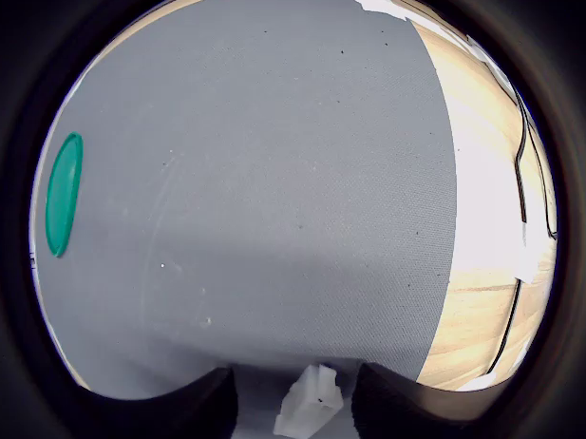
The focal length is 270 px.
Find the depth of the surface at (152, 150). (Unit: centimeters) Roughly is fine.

Estimated at 8cm.

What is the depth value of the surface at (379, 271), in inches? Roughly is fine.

About 3in.

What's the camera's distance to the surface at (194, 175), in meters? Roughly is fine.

Roughly 0.08m.

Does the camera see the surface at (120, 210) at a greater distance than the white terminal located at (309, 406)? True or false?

true

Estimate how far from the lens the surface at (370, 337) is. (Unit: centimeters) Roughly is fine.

That's 8cm.

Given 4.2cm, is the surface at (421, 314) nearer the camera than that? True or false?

false

